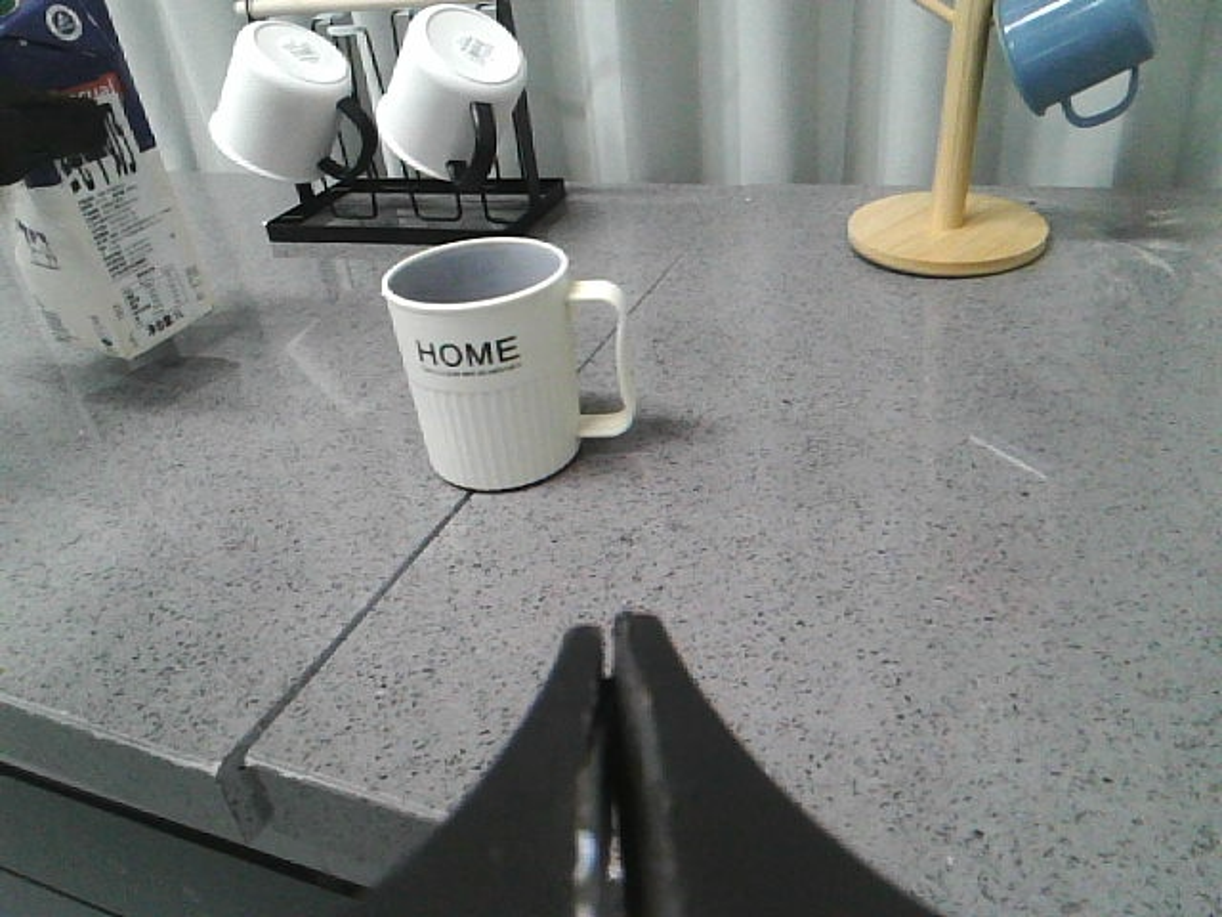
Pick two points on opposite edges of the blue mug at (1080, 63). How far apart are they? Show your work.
Physical size ≈ 7.0 cm
Edges: (1009, 63), (1138, 63)
Size in the image = 1138 - 1009 = 129 px
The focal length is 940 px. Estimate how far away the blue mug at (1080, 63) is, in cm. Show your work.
Distance from the camera = focal length × physical size / size in the image = 940 × 7.0 / 129 = 51.0 cm
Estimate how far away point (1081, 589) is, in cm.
34.7
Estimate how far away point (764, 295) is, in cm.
59.7
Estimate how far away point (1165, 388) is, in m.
0.46
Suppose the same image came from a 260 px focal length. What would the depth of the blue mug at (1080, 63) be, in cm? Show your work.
Distance from the camera = focal length × physical size / size in the image = 260 × 7.0 / 129 = 14.1 cm
